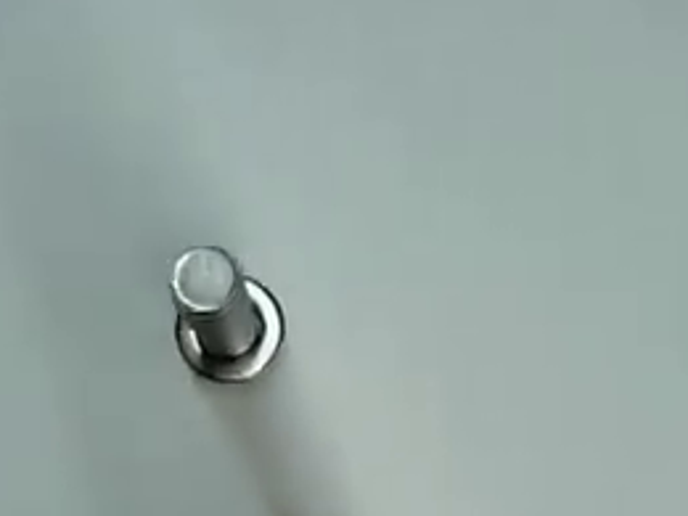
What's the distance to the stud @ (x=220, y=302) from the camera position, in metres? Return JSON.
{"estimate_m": 0.134}
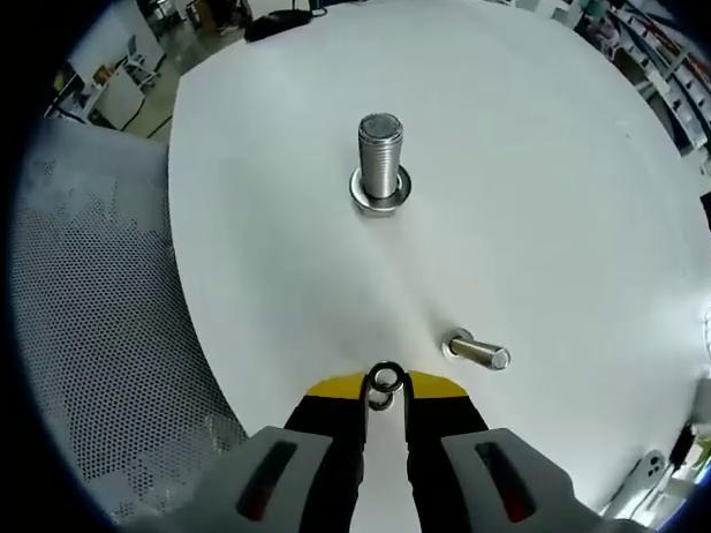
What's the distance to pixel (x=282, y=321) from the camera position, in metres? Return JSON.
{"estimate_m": 0.147}
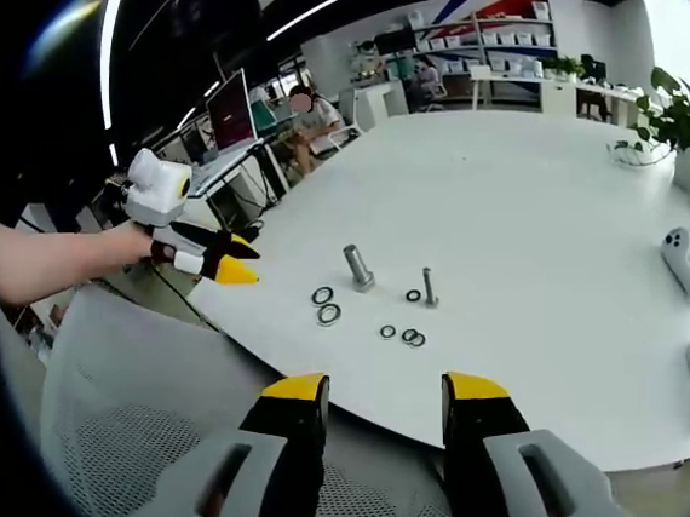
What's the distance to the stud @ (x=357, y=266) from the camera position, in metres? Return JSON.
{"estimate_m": 0.333}
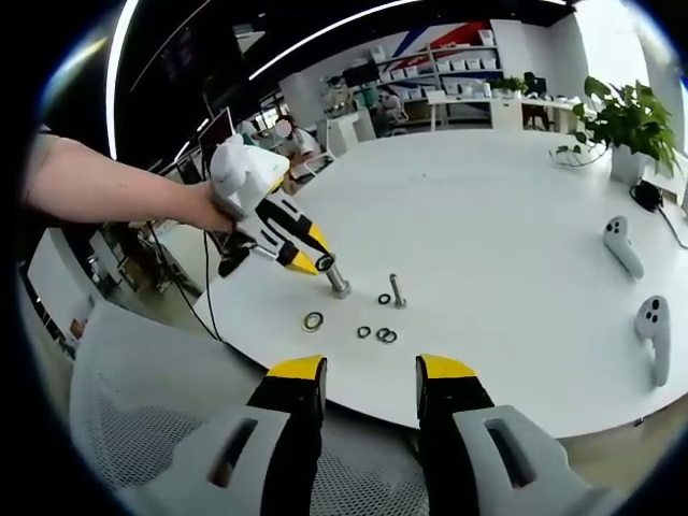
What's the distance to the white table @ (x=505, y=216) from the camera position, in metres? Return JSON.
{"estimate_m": 0.378}
